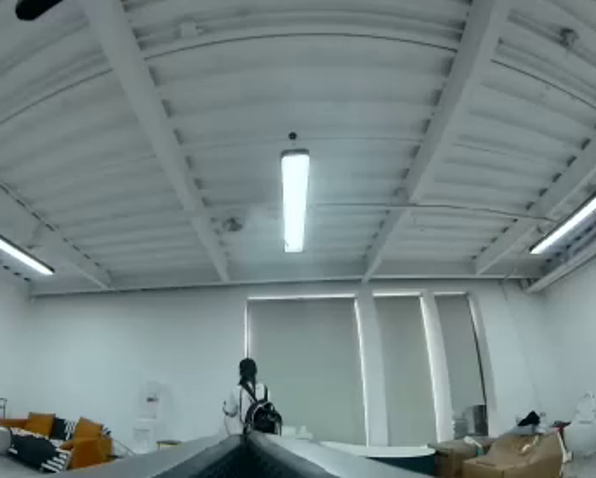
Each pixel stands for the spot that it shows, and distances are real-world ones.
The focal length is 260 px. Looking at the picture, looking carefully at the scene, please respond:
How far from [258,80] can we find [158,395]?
3.999m

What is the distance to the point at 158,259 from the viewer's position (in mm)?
3741

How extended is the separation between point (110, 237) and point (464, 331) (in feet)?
19.300

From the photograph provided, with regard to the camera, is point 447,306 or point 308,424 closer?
point 308,424

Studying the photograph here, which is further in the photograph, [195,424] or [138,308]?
[138,308]

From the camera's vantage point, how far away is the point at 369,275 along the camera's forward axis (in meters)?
4.170

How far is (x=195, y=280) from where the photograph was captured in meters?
4.044

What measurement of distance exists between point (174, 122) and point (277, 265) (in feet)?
8.828

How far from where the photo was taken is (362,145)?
96.98 inches

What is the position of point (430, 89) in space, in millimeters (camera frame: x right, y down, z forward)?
(1059, -1206, 2027)

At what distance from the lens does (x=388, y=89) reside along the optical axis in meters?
2.028

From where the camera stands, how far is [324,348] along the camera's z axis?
3.919m

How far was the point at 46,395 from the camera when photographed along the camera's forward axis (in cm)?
280.7

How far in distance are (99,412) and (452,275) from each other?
20.584 feet

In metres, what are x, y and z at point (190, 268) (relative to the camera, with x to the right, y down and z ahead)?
(-1.751, 0.441, 4.084)

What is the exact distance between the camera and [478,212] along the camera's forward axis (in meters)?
3.347

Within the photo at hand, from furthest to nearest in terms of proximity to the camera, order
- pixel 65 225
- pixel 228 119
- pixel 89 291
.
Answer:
pixel 89 291 > pixel 65 225 > pixel 228 119

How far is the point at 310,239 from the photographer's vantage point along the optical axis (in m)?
3.673

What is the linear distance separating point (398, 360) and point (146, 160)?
4.338m

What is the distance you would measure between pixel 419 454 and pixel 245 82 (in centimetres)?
402.9

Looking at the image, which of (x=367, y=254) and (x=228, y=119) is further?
(x=367, y=254)

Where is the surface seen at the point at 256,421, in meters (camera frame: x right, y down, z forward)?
(-0.341, 1.690, 2.066)

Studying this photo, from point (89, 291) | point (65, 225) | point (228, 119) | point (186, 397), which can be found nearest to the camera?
point (228, 119)
